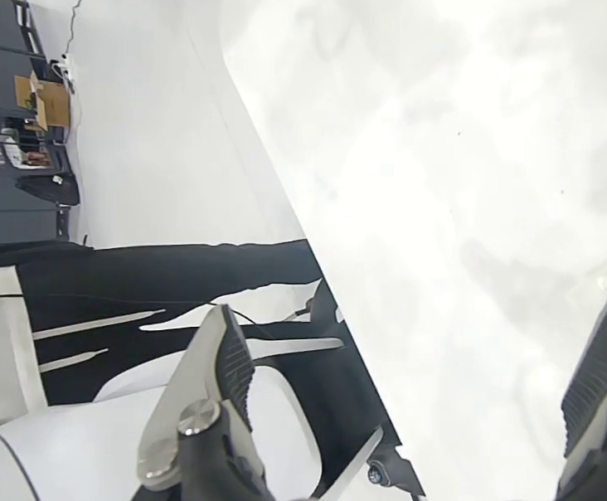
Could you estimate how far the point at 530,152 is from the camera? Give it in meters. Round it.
Somewhere near 0.19 meters.
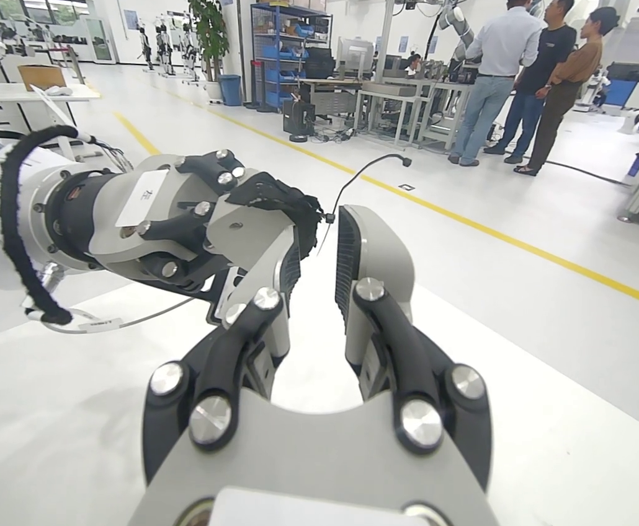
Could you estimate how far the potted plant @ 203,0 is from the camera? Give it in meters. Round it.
Somewhere near 3.82 meters.
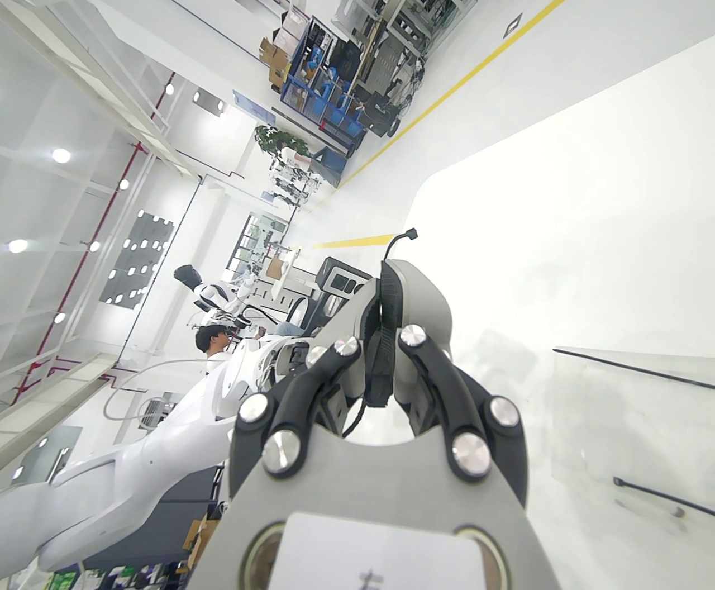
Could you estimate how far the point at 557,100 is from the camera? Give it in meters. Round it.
Somewhere near 1.26 meters.
